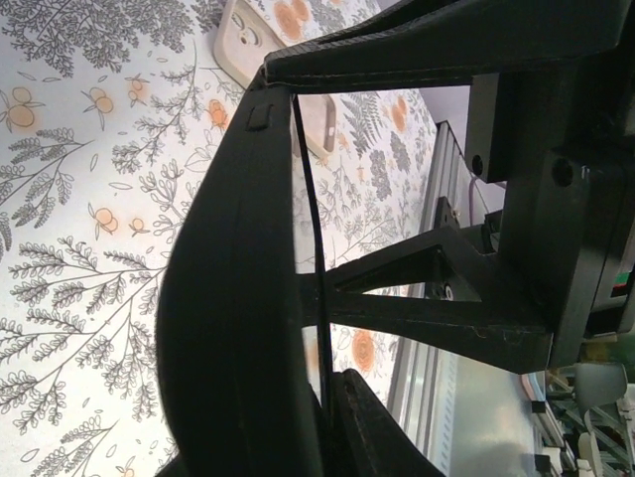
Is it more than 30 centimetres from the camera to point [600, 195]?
No

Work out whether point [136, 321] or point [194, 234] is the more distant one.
My answer is point [136, 321].

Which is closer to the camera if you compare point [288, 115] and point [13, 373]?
Pretty sure it's point [288, 115].

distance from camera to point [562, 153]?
12.1 centimetres or so.

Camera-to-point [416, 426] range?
Somewhere near 46.2 centimetres.

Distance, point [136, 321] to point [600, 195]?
Somewhere around 21.0 centimetres.

